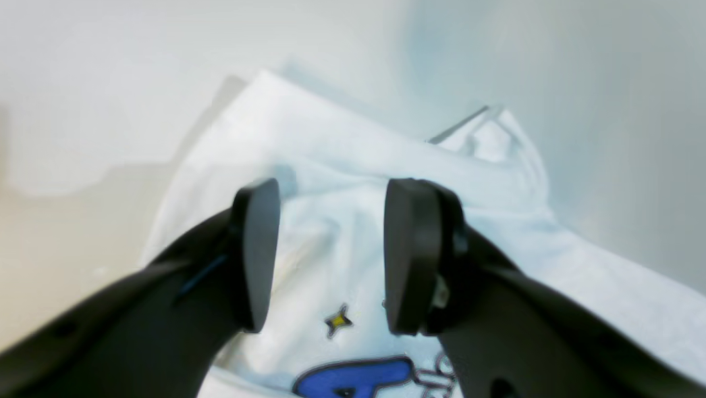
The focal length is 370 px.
From this vantage point, how far off is the t-shirt located at (340, 169)? I need it in inches. Number only.
7.6
Please identify which of the spot at pixel (345, 295) and the spot at pixel (702, 355) is nearest the camera.
spot at pixel (345, 295)
Depth check: is the spot at pixel (293, 209) in front of the spot at pixel (407, 17) from the camera's point of view? Write 1 for yes and 0 for no.
1
